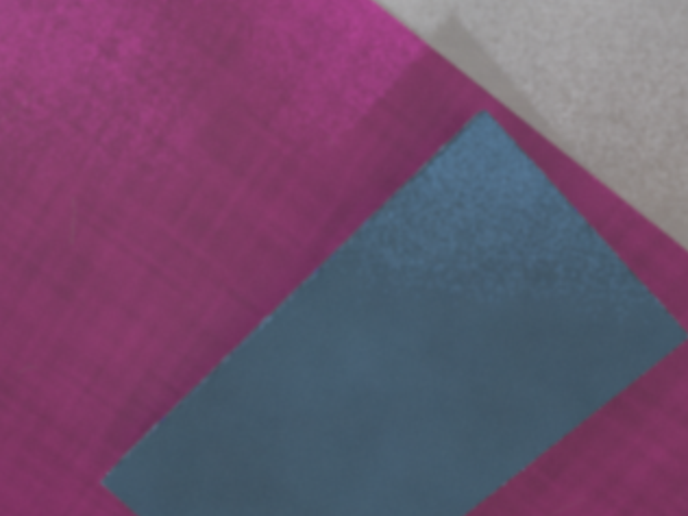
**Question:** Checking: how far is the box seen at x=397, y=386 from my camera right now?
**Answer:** 24.0 cm from the camera.

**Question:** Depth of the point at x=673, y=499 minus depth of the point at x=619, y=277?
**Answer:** 3.4 cm more distance.

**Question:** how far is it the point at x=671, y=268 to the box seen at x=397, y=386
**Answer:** Close to 11.4 cm.

